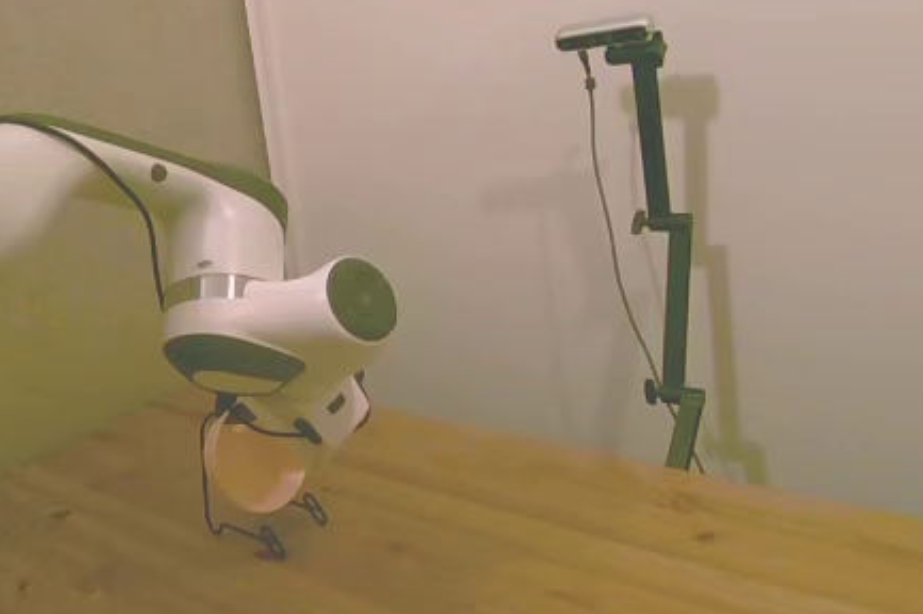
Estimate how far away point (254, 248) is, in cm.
64.7
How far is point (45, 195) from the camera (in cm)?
51.1
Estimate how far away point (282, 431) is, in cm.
81.3
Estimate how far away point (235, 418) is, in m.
0.881
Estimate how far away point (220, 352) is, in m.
0.613
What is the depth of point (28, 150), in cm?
51.5
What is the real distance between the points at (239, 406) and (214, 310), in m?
0.264
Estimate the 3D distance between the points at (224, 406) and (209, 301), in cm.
28.7
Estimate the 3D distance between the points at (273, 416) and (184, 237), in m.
0.234
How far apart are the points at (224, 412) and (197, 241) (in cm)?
29.9
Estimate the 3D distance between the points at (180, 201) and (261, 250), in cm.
7.3
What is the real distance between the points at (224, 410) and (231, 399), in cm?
3.0
